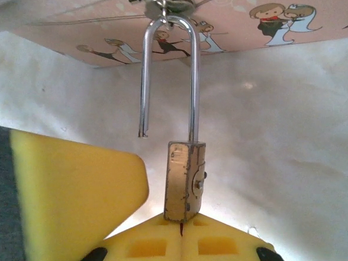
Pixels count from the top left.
the padlock near (183, 180) z-depth:
7.5 cm
pixel (313, 113) z-depth:
11.5 cm
pixel (181, 85) z-depth:
15.6 cm
pixel (344, 226) z-depth:
10.3 cm
pixel (290, 71) z-depth:
12.3 cm
pixel (202, 84) z-depth:
14.9 cm
more distant of pixel (154, 163) / pixel (90, 251):
Pixel (154, 163)
pixel (90, 251) → the padlock near (183, 180) length:
3.3 cm
